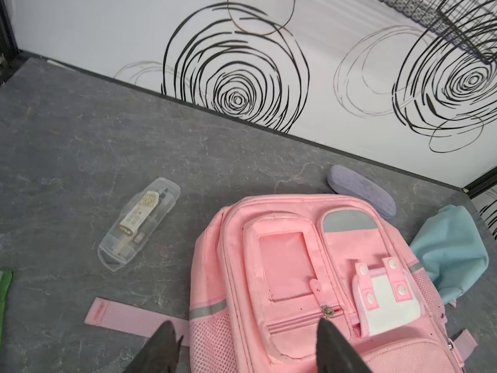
Operator: Measure how far the bag at (296, 259) is from the gripper's fingertips. Tell me briefly.
Robot: The Euclidean distance from the gripper fingertips to the bag at (296, 259) is 26.9 cm.
